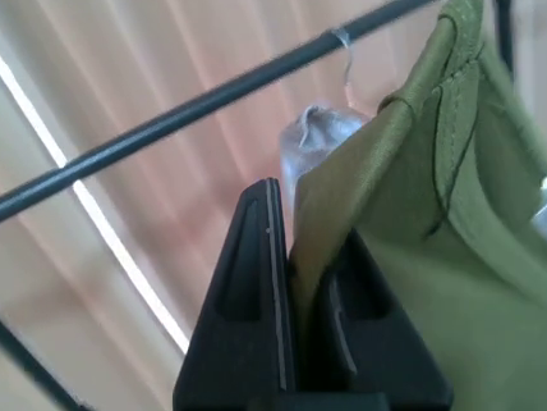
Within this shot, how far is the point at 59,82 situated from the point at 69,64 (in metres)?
0.031

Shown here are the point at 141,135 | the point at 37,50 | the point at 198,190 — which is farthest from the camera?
the point at 198,190

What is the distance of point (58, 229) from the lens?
68.0cm

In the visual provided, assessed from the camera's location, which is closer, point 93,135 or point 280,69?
point 280,69

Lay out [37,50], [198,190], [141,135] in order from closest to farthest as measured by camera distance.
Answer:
[141,135] < [37,50] < [198,190]

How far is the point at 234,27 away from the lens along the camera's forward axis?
0.676 m

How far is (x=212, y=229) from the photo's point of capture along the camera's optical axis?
80.0 cm

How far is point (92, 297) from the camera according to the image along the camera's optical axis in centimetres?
76.0

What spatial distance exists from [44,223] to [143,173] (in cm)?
18.3

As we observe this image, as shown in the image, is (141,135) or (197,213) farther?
(197,213)

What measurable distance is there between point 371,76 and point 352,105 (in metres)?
0.066

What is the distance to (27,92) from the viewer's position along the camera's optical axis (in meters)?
0.582

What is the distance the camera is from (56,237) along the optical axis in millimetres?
686

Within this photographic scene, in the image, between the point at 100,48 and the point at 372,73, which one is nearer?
the point at 100,48

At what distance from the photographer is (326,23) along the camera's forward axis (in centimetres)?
74.6

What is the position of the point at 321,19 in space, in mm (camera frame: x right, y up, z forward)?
(83, 328, 739)

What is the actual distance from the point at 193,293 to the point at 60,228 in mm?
289

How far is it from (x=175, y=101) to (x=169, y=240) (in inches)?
10.11

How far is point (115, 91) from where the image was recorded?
0.647 meters

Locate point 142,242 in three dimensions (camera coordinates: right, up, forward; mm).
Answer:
(-241, -68, 748)

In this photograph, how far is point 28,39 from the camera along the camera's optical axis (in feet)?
1.853

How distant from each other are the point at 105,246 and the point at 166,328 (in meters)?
0.228

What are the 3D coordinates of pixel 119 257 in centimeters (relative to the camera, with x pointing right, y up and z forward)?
(-28.1, -9.5, 73.9)
